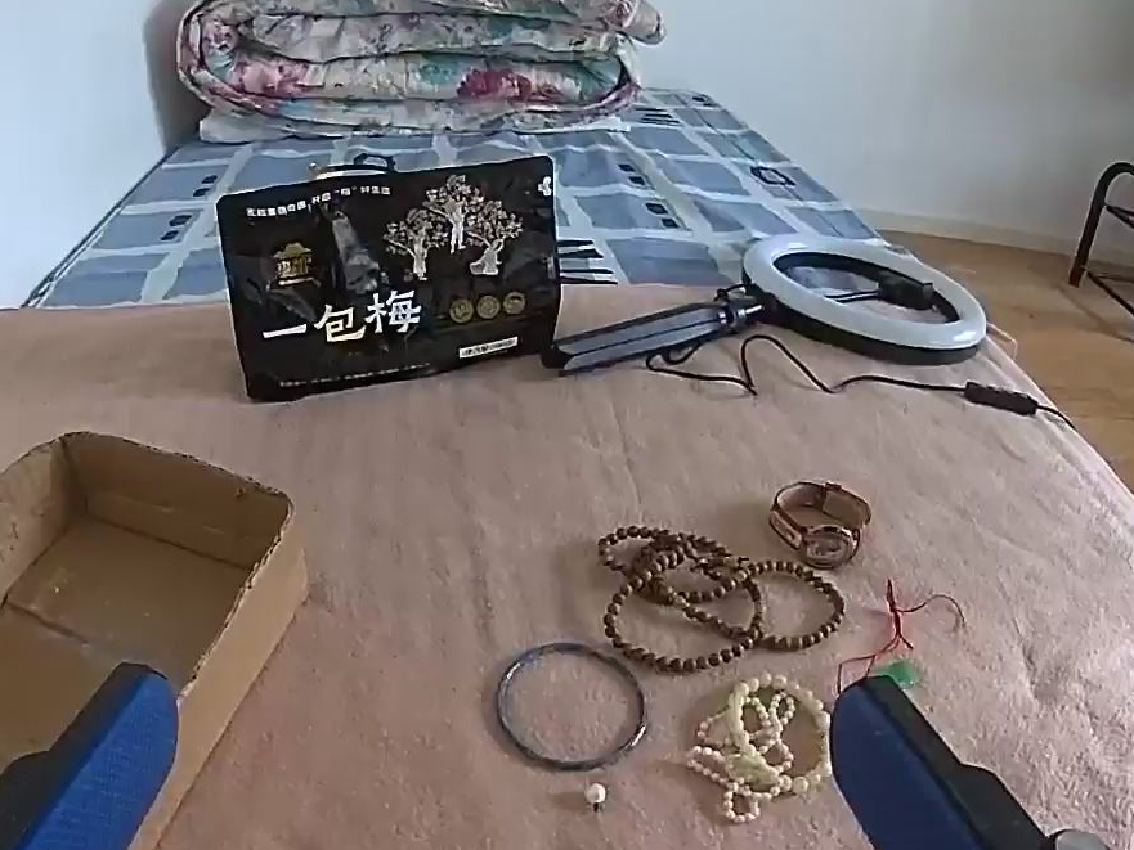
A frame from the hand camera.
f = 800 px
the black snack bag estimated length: 23 cm
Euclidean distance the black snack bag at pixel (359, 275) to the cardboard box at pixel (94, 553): 25 cm
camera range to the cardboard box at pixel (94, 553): 40 cm
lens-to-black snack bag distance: 53 cm
